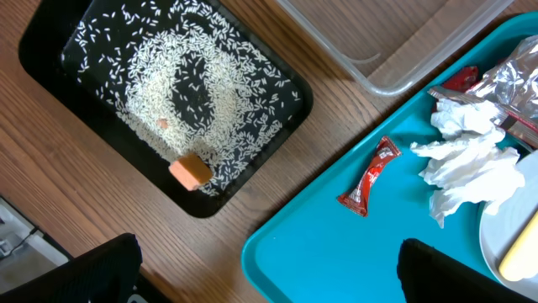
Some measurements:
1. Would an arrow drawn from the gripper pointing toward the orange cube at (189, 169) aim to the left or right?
Left
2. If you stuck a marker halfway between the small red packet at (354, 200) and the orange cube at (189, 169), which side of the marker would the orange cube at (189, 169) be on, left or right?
Left
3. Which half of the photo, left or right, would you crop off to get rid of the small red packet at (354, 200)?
Right
